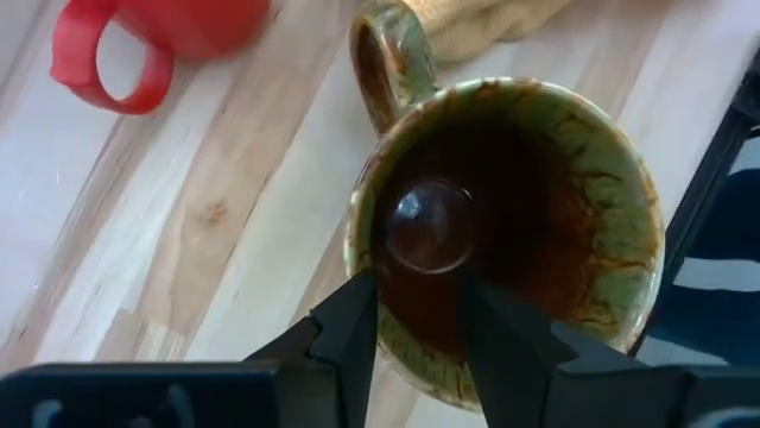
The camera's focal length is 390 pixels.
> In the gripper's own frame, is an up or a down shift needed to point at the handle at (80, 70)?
Shift up.
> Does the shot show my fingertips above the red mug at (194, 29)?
No.
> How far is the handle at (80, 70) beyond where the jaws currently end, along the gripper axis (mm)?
53mm along the approach axis.
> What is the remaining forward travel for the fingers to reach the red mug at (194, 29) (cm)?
Approximately 10cm.
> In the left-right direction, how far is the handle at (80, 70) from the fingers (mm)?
Just about 122mm to the left.
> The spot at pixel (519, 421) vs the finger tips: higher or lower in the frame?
In the frame, the spot at pixel (519, 421) appears lower than the finger tips.
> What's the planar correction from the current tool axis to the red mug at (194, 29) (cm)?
You'd move 10cm to the left and 8cm up.
